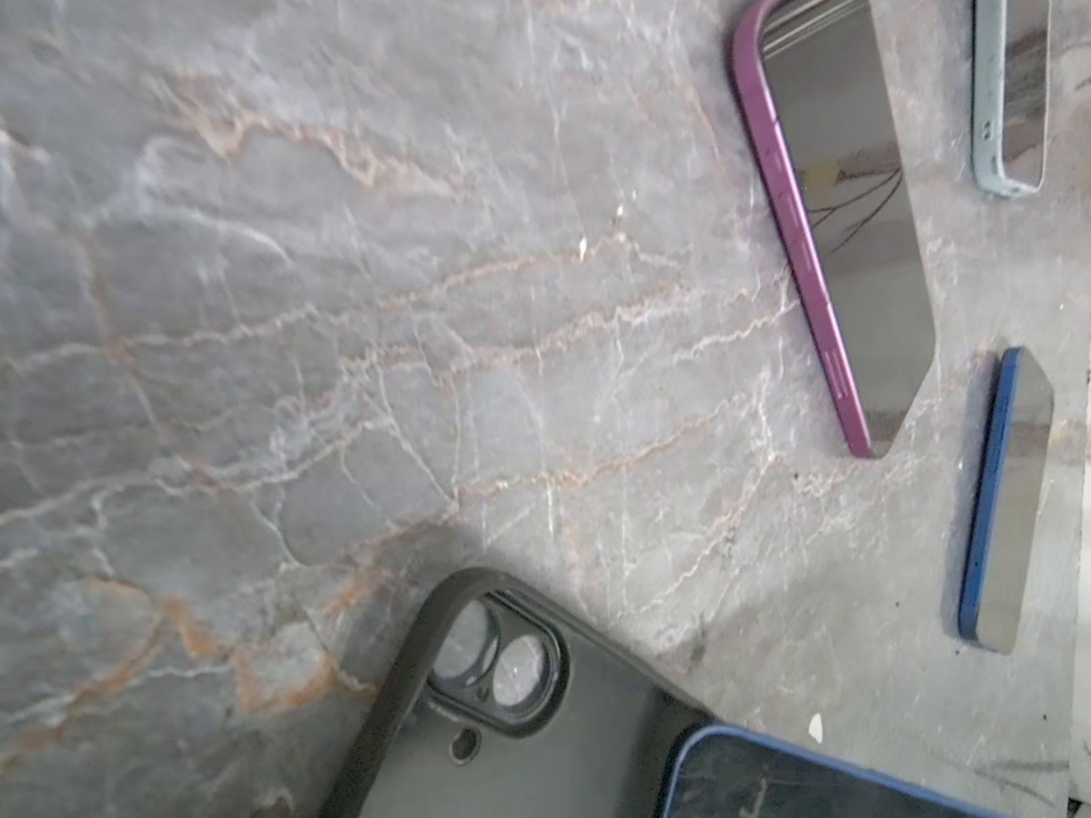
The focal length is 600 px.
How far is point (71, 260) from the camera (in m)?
0.081
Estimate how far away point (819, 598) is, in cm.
21.0
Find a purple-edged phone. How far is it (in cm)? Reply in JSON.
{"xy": [806, 50], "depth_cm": 16.9}
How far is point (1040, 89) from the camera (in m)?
0.301
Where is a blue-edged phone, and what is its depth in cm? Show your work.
Pixel: (1019, 431)
Edge pixels: (985, 647), (1030, 355)
Span in pixels = √((1030 - 985)² + (647 - 355)²) = 295 px
True span ≈ 14.6 cm
Distance = focal length × true span / span in pixels = 600 × 14.6 / 295 = 29.7 cm
